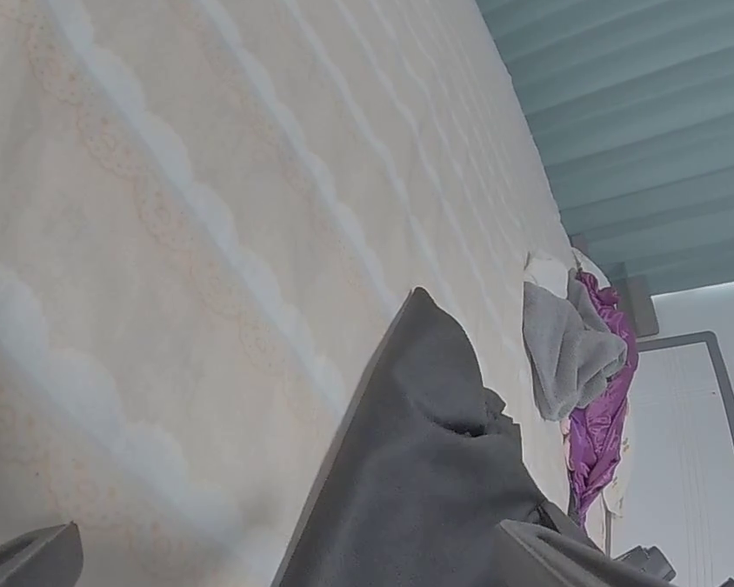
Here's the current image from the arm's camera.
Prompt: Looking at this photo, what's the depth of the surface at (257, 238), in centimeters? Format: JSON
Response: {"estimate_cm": 17.1}

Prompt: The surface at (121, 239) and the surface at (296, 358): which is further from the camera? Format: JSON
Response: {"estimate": "surface at (296, 358)"}

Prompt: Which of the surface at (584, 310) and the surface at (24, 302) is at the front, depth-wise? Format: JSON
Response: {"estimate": "surface at (24, 302)"}

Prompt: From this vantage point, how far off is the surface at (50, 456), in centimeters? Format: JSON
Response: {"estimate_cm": 8.6}

